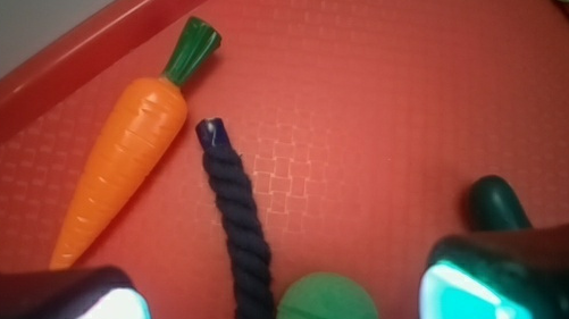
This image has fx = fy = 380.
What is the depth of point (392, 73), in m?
0.195
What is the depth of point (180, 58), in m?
0.166
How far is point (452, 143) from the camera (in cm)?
19.0
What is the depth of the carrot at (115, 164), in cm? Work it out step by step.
Physical size ~ 12.4 cm
Edges: (50, 263), (208, 25)
Size in pixels = sqrt((208 - 50)**2 + (263 - 25)**2) = 286 px
Depth = focal length * physical size / size in pixels = 380 * 12.4 / 286 = 16.5 cm
